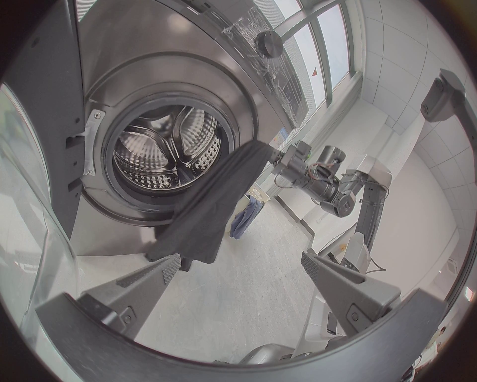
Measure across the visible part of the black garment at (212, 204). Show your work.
True size ≈ 12.3 cm
Endpoints: (187, 189), (230, 215)
Apparent size = √((230 - 187)² + (215 - 189)²) = 50 px
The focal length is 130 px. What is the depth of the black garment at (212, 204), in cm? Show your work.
Distance from the camera = focal length · true size / apparent size = 130 · 12.3 / 50 = 32.0 cm
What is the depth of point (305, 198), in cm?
217.6
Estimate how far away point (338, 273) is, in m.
0.056
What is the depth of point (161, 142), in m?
0.480
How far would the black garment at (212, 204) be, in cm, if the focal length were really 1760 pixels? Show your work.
Distance from the camera = focal length · true size / apparent size = 1760 · 12.3 / 50 = 433.0 cm
